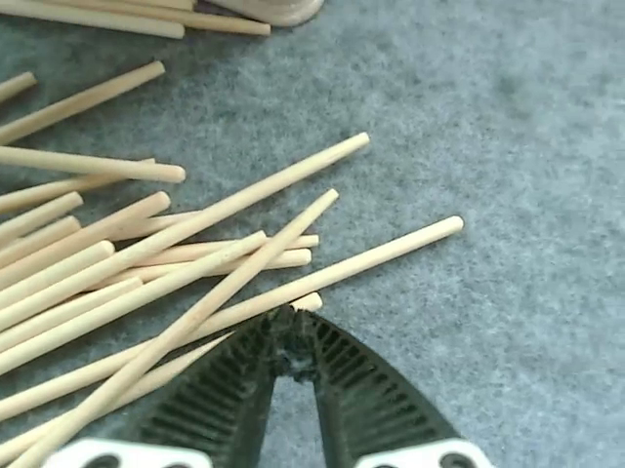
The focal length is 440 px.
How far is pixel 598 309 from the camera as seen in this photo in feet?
0.525

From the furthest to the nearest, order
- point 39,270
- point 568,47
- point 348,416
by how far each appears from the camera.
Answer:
point 568,47, point 39,270, point 348,416

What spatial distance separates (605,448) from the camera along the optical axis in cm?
14.8

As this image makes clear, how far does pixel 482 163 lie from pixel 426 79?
4.0cm

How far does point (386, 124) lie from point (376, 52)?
0.103 feet

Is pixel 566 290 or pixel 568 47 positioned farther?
pixel 568 47

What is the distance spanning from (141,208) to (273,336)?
6.3 centimetres

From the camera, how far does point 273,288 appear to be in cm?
14.8

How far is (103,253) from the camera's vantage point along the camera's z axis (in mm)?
136

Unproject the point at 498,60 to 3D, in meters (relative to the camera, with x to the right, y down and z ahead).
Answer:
(0.072, -0.071, 0.181)

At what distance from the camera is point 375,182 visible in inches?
6.37

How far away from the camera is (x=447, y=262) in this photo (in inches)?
6.21

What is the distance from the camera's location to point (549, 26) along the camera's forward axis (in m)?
0.189

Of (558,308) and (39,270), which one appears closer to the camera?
(39,270)

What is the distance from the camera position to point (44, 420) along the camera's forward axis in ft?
0.429

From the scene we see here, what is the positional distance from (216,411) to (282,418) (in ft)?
0.189

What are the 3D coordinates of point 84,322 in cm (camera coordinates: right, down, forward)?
(-7.1, 2.6, 13.2)

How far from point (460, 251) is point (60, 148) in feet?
0.473

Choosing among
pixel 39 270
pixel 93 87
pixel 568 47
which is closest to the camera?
pixel 39 270

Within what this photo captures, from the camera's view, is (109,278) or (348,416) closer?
(348,416)

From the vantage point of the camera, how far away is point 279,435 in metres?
0.138

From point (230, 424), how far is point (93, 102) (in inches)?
4.89

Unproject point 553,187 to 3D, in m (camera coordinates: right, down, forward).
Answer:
(0.088, -0.018, 0.170)
